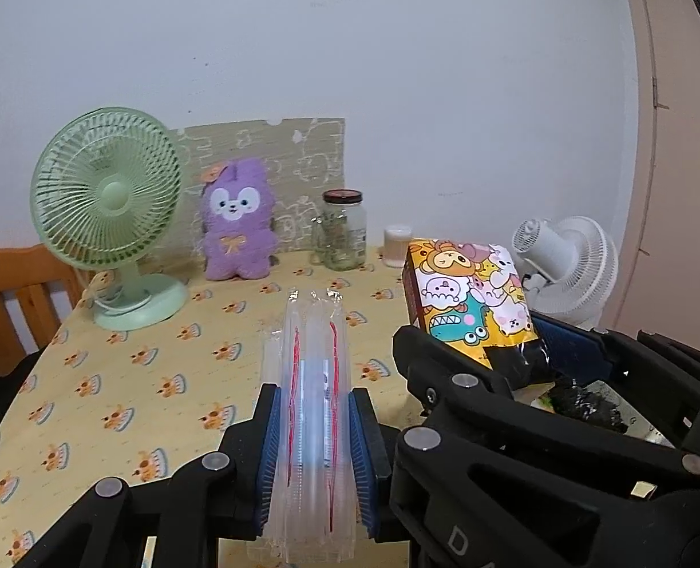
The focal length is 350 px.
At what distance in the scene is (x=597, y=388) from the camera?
0.265m

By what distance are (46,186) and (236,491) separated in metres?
0.429

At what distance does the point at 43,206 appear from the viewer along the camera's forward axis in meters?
0.293

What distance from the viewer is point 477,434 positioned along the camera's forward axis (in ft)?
0.234

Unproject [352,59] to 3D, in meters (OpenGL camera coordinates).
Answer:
(0.017, 0.448, -0.600)

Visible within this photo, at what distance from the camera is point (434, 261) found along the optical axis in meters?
0.145

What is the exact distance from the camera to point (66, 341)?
404mm

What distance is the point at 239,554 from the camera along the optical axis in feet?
0.631

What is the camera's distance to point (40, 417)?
267 millimetres

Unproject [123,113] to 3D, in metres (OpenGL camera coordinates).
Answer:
(-0.265, 0.214, -0.327)

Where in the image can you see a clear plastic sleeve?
(313, 408)

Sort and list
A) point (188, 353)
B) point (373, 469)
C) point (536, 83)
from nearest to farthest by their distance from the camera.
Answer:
point (373, 469)
point (188, 353)
point (536, 83)

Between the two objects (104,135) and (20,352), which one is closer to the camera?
(104,135)

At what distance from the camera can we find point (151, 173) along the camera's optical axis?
38.2 cm

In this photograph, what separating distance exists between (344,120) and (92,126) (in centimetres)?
47.3

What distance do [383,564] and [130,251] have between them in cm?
46.0

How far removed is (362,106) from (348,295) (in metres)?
0.386

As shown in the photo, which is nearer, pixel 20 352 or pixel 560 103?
pixel 20 352
